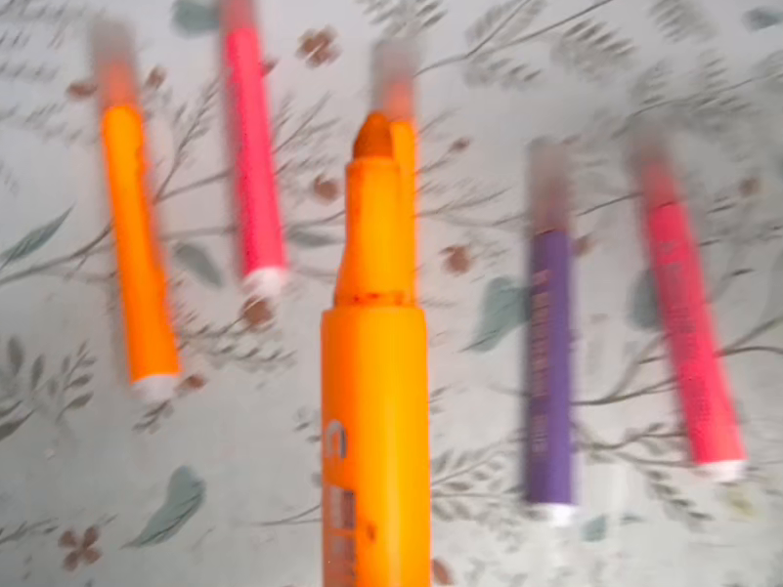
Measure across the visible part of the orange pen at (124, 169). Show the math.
Real size: about 14.4 cm
Edge pixels: (103, 21), (159, 403)
Size in pixels = sqrt((159 - 103)^2 + (403 - 21)^2) = 386 px
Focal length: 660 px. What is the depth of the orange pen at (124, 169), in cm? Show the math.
Depth = focal length * real size / size in pixels = 660 * 14.4 / 386 = 24.6 cm
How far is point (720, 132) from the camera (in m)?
0.288
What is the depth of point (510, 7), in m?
0.290
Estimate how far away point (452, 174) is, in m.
0.261
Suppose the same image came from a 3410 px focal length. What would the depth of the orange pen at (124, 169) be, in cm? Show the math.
Depth = focal length * real size / size in pixels = 3410 * 14.4 / 386 = 127.2 cm
